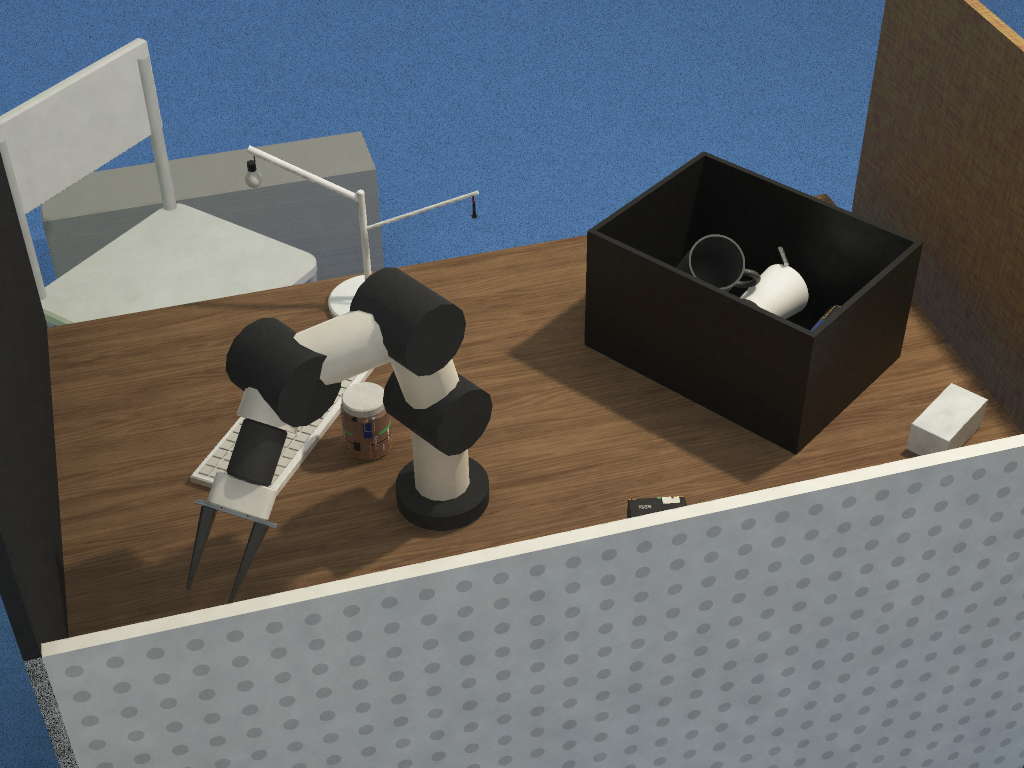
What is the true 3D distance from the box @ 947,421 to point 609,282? 1.8 feet.
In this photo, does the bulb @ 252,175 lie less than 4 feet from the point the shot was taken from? Nope.
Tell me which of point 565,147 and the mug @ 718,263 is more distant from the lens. Point 565,147.
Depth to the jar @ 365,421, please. 7.0 feet.
